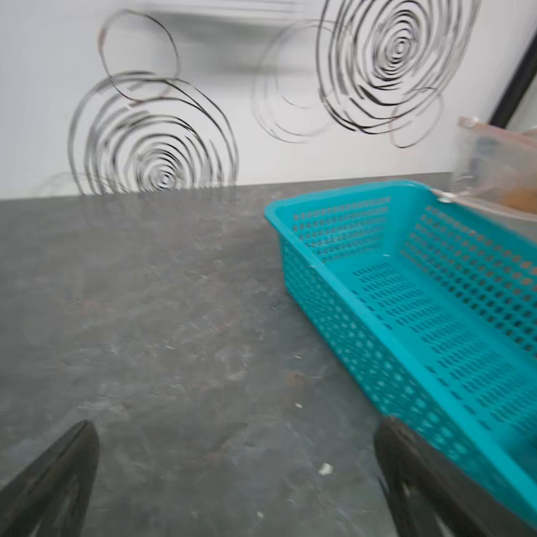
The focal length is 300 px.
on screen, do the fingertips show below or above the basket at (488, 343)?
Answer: below
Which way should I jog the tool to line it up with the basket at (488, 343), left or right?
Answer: right
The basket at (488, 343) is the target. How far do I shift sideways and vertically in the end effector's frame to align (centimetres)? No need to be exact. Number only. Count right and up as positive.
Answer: (30, -15)
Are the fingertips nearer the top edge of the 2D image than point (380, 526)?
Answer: yes
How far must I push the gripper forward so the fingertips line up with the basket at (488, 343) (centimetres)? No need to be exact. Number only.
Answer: 22
